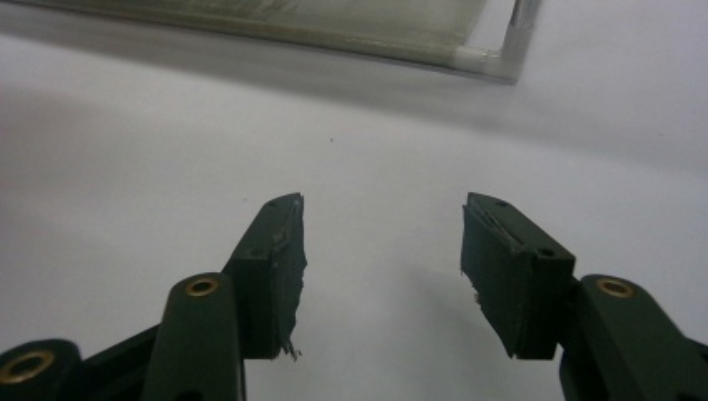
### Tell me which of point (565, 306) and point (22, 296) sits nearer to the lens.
Point (565, 306)

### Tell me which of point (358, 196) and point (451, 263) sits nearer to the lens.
Point (451, 263)

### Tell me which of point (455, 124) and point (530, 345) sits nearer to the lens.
Point (530, 345)

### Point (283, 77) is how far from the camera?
8.2 inches

